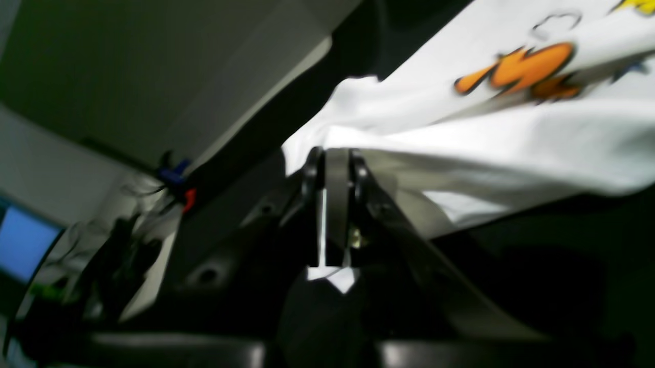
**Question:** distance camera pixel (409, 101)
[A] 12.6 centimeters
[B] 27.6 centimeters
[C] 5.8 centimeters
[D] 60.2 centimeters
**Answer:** [B]

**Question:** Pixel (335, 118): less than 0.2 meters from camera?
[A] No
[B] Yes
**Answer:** [A]

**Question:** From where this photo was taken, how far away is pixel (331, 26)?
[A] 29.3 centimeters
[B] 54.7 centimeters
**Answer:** [B]

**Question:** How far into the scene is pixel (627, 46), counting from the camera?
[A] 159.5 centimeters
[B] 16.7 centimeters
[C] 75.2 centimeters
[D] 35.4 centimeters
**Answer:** [B]

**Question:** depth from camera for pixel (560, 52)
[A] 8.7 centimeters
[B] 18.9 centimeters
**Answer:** [B]

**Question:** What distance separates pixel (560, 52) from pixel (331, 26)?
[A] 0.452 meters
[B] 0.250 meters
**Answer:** [A]

